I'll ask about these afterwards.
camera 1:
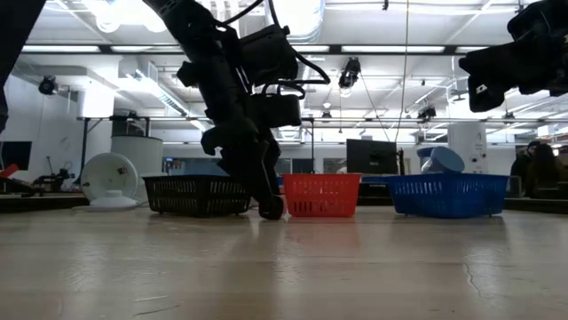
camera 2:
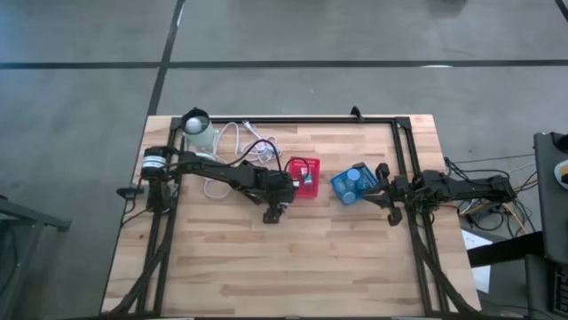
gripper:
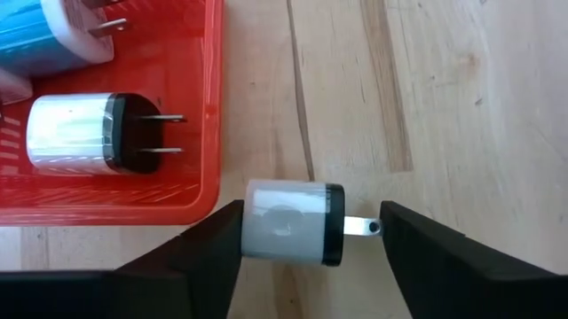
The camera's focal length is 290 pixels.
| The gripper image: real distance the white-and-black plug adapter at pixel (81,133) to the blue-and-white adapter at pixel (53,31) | 4.2 cm. |
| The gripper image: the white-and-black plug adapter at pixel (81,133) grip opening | 3.0 cm. |
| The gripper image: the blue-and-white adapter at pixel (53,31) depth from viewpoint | 10.7 cm. |
